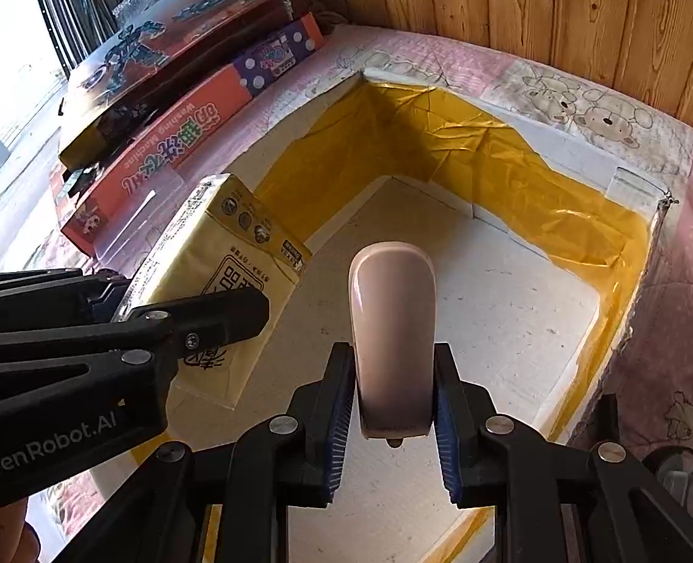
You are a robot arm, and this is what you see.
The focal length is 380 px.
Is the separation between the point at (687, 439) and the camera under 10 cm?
no
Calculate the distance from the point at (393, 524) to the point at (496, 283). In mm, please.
187 mm
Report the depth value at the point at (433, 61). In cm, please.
41.8 cm
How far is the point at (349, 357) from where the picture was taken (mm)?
114 mm
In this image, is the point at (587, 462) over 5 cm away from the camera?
yes
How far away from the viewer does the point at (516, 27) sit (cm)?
36.6 cm
